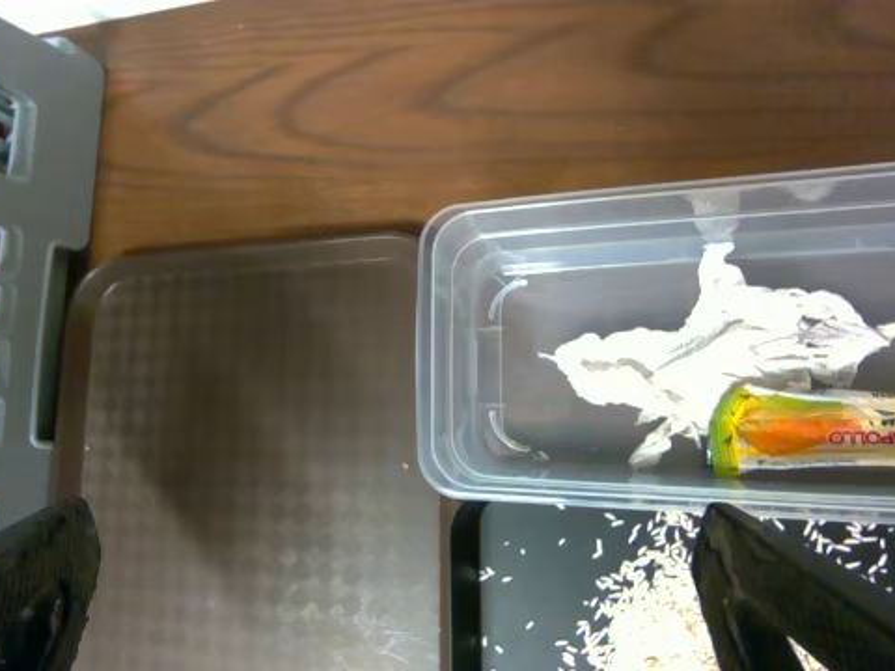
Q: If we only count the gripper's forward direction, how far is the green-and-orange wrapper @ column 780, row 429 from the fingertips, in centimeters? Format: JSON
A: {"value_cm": 17.1}
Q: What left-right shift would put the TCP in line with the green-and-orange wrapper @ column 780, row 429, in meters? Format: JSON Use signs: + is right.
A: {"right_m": 0.186}
